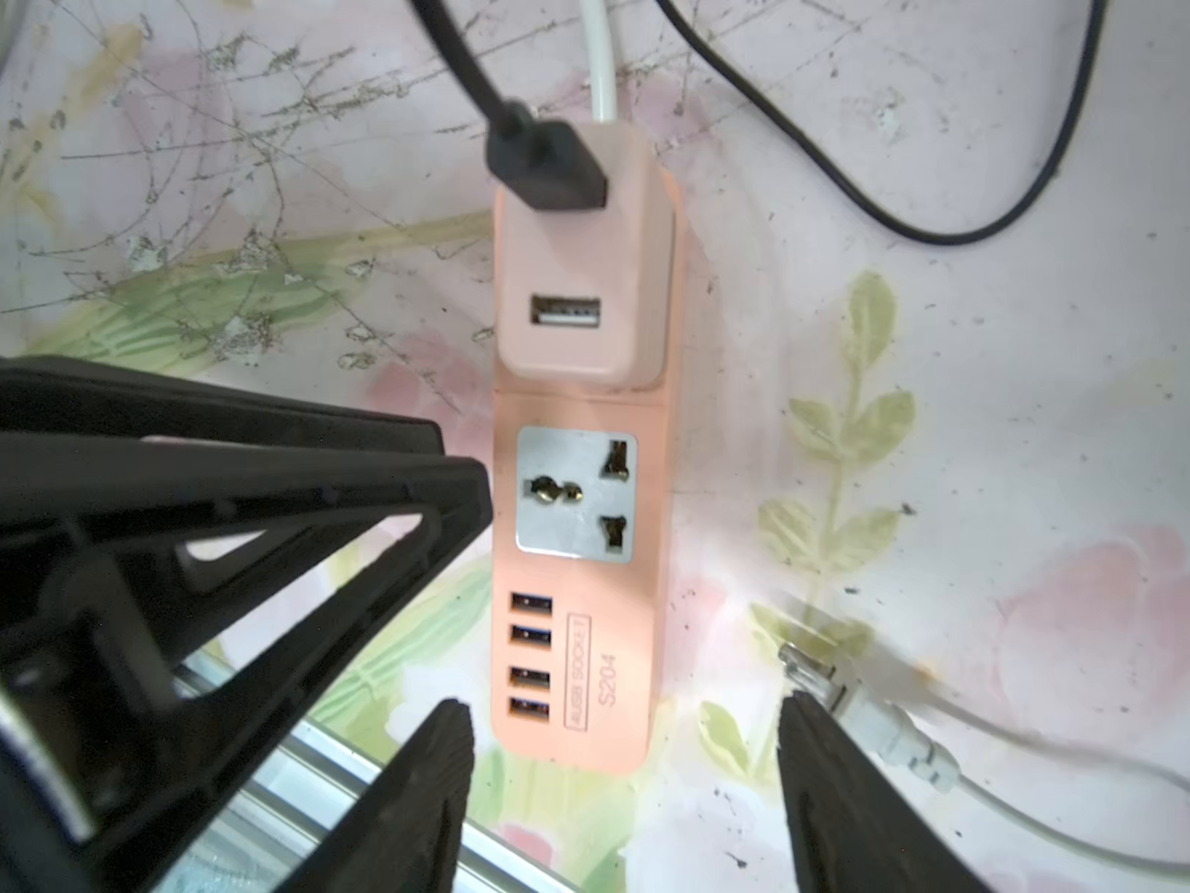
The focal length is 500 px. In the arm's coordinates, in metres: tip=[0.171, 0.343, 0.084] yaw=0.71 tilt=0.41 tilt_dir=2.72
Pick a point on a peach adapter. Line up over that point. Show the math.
Peach adapter: pixel (590, 271)
Going straight down, the gripper lands at: (651, 617)
Gap right in the picture ≈ -0.005 m
Gap up in the picture ≈ 0.077 m
Picture right, in the arm's axes = (cos(yaw), sin(yaw)) = (cos(0.71), sin(0.71)) = (0.758, 0.652)
Picture up, in the arm's axes = (-sin(yaw), cos(yaw)) = (-0.652, 0.758)
Move = gap right * picture right + gap up * picture up = -0.005 * (0.758, 0.652) + 0.077 * (-0.652, 0.758) = (-0.054, 0.055) m
New position = tip + move = (0.171, 0.343) + (-0.054, 0.055) = (0.117, 0.398) m
Distance to move = sqrt((-0.054)^2 + 0.055^2) = 0.077 m
Lined up to begin with (within 0.02 m)? 0.077 >= 0.02, so no
